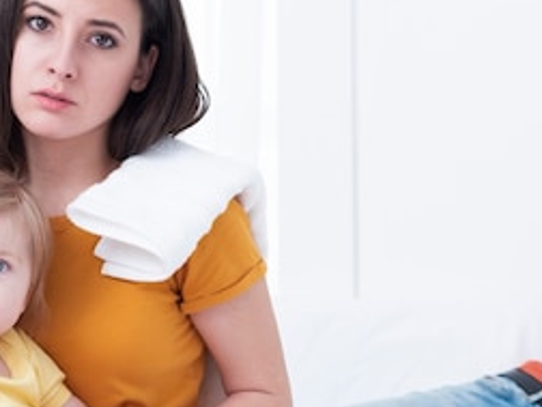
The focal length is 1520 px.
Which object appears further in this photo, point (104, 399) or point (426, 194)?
point (426, 194)

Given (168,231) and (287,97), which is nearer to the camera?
(168,231)

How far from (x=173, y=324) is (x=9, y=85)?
34 cm

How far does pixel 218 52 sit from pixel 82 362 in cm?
188

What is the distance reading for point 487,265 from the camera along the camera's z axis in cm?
327

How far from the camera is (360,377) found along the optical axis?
116 inches

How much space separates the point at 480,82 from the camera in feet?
10.8

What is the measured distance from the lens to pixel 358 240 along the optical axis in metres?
3.39

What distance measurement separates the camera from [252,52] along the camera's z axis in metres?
3.44

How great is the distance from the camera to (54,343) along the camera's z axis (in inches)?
65.5

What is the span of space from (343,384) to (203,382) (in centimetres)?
119

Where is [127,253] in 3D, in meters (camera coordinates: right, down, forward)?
(-0.15, 0.05, 1.67)

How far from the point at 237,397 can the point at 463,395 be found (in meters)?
0.99

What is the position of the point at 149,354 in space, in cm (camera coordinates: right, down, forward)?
(-13, 16, 166)

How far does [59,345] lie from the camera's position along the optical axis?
1664mm

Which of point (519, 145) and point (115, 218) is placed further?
point (519, 145)

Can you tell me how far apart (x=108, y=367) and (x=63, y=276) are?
0.12 meters

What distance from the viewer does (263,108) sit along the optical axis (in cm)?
349

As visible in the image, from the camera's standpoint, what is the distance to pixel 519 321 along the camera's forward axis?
297 centimetres

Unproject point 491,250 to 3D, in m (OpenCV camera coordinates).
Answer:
(0.48, 0.10, 3.27)

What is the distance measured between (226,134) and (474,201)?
0.59 m
